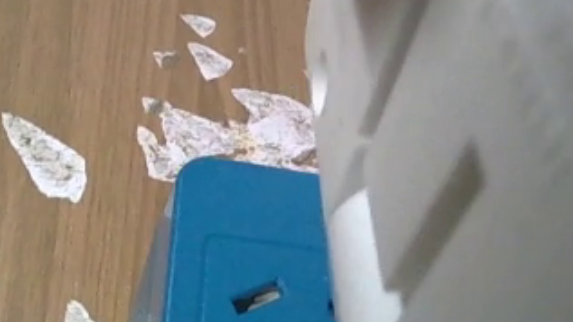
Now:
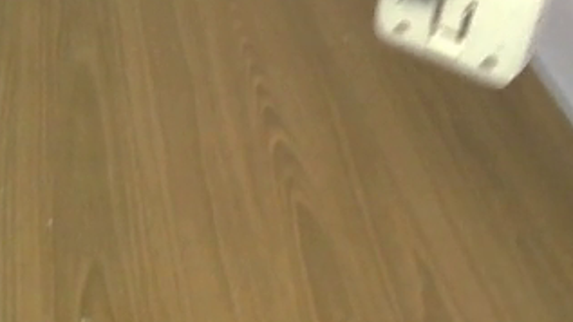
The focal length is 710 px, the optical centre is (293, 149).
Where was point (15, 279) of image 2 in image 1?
out of view
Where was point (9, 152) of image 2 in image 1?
out of view
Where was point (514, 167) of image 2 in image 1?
out of view
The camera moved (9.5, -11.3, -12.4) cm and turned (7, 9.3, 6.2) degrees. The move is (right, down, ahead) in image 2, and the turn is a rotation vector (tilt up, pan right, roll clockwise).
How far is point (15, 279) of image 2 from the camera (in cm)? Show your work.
In image 1: out of view, so can't triangulate
Estimated depth ~ 40.1 cm
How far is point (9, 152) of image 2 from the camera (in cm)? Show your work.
In image 1: out of view, so can't triangulate
Estimated depth ~ 46.2 cm
